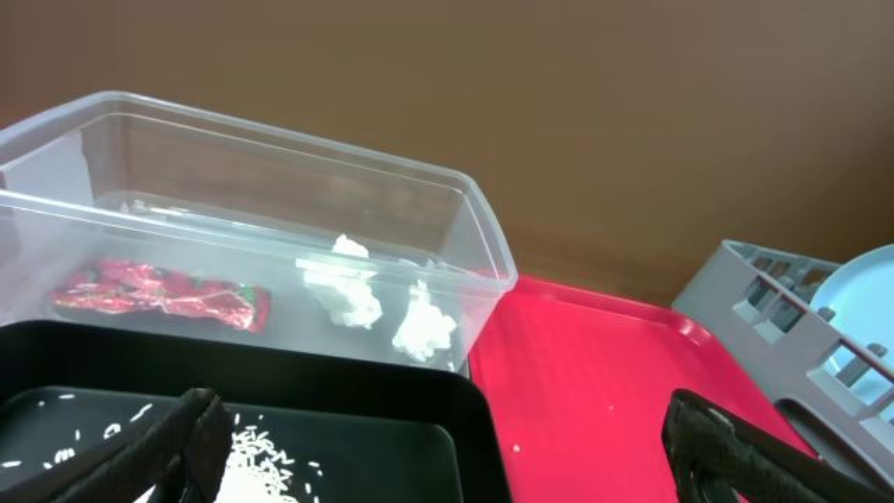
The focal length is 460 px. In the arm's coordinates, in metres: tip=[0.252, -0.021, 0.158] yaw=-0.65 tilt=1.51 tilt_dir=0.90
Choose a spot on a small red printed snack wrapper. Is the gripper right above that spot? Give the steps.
Small red printed snack wrapper: at (119, 287)
Going straight down, the gripper lands: below the image
Error right in the image ≈ -0.161 m
Error up in the image ≈ 0.153 m
Image right, in the arm's axes = (cos(yaw), sin(yaw)) = (cos(-0.65), sin(-0.65)) = (0.796, -0.605)
Image up, in the arm's axes = (-sin(yaw), cos(yaw)) = (0.605, 0.796)
Move = error right * image right + error up * image up = -0.161 * (0.796, -0.605) + 0.153 * (0.605, 0.796) = (-0.036, 0.219) m
Goal = tip + move = (0.252, -0.021) + (-0.036, 0.219) = (0.216, 0.198) m
Distance to move = sqrt((-0.036)^2 + 0.219^2) = 0.222 m
Lined up (within 0.02 m)? 0.222 >= 0.02, so no
